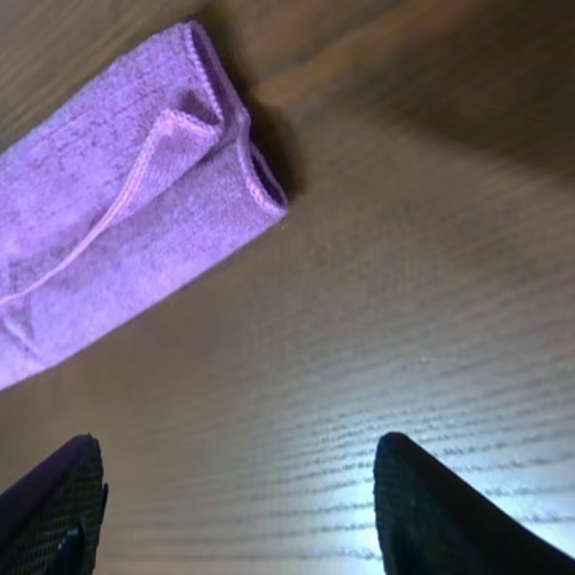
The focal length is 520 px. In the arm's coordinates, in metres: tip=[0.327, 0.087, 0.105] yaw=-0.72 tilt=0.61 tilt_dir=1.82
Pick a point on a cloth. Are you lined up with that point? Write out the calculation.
Cloth: pixel (131, 192)
Where the gripper would land if it went straight down: (386, 352)
Error right in the picture ≈ -0.102 m
Error up in the picture ≈ 0.061 m
Picture right, in the arm's axes = (cos(yaw), sin(yaw)) = (cos(-0.72), sin(-0.72)) = (0.752, -0.659)
Picture up, in the arm's axes = (-sin(yaw), cos(yaw)) = (0.659, 0.752)
Move = error right * picture right + error up * picture up = -0.102 * (0.752, -0.659) + 0.061 * (0.659, 0.752) = (-0.037, 0.113) m
New position = tip + move = (0.327, 0.087) + (-0.037, 0.113) = (0.290, 0.200) m
Length of the move = sqrt((-0.037)^2 + 0.113^2) = 0.119 m
Lined up (within 0.02 m)? 0.119 >= 0.02, so no
